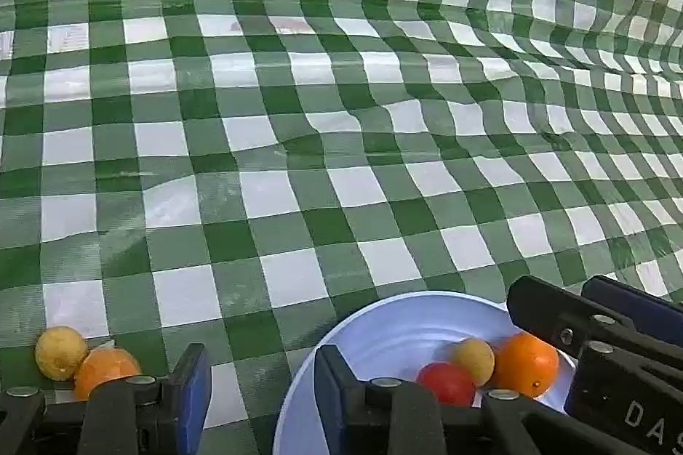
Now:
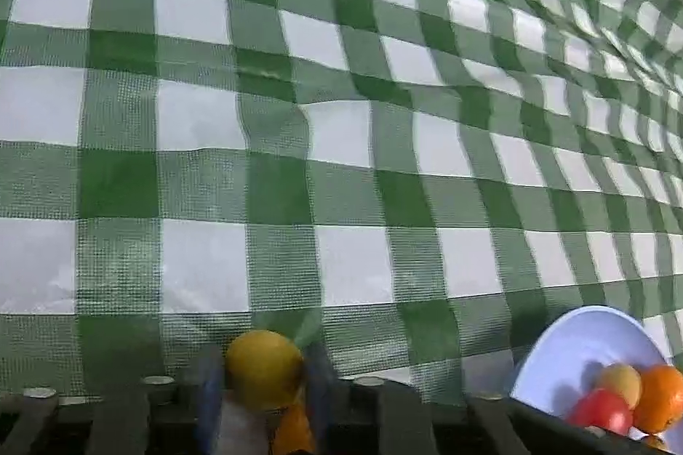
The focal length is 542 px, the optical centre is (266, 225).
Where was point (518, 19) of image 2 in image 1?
[368, 60]
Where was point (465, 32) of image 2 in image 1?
[309, 89]
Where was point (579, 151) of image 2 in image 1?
[438, 160]
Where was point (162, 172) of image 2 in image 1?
[43, 256]
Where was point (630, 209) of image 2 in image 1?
[503, 198]
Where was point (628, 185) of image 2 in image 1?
[505, 175]
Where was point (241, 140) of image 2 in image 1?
[94, 225]
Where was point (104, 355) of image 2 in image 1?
[12, 369]
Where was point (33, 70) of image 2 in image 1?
out of view
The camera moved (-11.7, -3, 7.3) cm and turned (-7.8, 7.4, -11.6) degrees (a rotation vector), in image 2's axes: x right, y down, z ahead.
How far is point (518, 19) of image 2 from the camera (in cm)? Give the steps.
Match in image 1: (368, 60)
Lens distortion: too large to triangulate
Estimated depth ≈ 33.3 cm
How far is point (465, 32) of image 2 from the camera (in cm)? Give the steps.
Match in image 1: (309, 89)
Lens distortion: too large to triangulate
Estimated depth ≈ 30.5 cm
